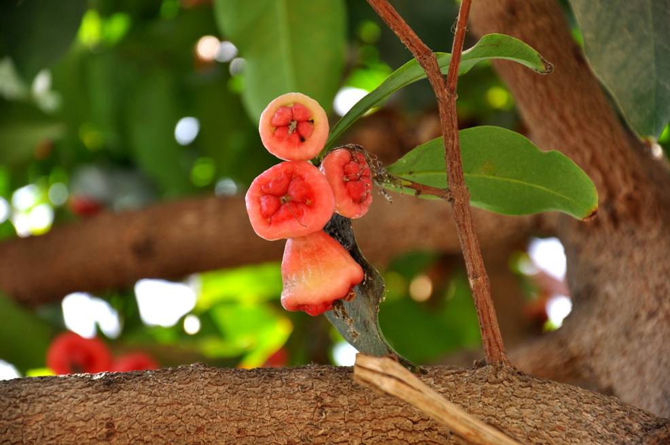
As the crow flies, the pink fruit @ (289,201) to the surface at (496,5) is 313 mm.
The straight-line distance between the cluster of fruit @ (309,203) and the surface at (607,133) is 338 mm.
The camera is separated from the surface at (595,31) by 587 mm.
